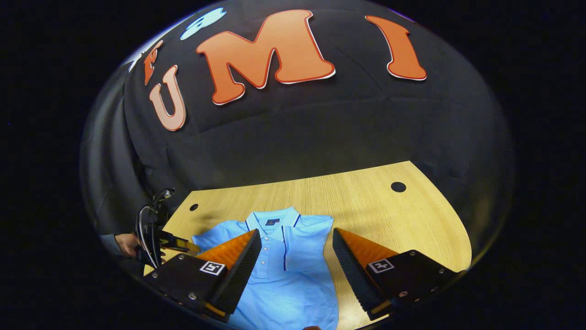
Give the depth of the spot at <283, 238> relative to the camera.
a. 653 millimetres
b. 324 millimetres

b

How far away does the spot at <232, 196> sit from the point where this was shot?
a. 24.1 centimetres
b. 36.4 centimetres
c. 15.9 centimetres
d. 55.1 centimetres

d

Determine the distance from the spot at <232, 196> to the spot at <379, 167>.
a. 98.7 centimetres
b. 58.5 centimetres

b

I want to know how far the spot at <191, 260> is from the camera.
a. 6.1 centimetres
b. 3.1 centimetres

a

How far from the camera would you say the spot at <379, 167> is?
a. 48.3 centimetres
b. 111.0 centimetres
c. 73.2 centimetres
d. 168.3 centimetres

a

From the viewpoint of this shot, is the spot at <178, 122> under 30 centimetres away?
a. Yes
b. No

b

